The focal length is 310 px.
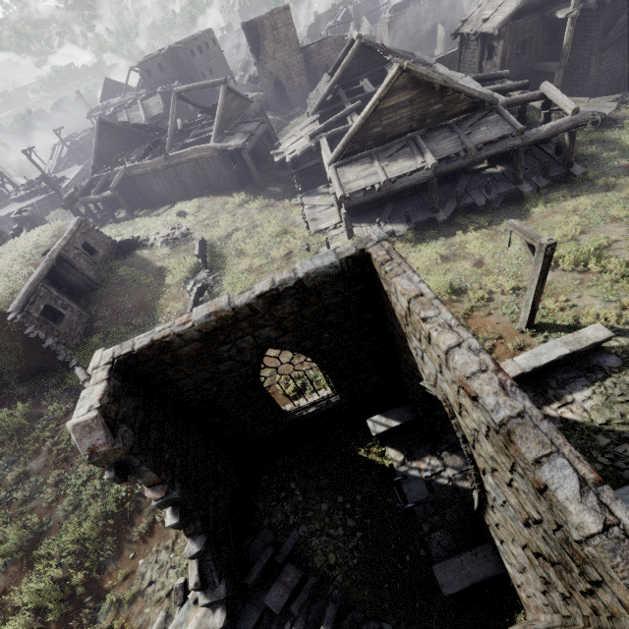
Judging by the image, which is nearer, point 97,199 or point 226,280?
point 226,280

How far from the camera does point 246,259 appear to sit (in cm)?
1752

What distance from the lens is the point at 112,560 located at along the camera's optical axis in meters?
8.26

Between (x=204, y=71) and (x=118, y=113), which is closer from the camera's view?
(x=118, y=113)

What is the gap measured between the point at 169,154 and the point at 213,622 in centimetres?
2766

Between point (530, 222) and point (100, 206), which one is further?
point (100, 206)

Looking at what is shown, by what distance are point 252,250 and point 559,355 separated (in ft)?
49.3

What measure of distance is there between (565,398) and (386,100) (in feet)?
47.3

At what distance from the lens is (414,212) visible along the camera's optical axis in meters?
17.1

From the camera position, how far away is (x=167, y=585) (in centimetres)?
759

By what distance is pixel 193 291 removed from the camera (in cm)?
1521

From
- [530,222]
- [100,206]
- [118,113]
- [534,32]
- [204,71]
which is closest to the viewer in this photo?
[530,222]

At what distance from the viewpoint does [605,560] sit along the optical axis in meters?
2.40

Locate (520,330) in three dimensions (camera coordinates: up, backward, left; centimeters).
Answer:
(-53, -1020, -667)

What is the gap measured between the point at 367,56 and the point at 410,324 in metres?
28.5

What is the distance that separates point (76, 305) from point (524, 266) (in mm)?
20155

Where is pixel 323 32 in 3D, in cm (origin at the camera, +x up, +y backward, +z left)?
(6653, -7431, -221)

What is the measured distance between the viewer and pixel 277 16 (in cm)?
3647

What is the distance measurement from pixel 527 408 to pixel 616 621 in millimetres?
1726

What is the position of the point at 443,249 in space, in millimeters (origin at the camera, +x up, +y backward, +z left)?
(2947, -14180, -5827)

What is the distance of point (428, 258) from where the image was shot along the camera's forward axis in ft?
47.4

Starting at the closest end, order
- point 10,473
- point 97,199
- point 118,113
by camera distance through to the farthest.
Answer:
point 10,473, point 97,199, point 118,113

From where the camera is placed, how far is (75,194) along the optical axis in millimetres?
27000
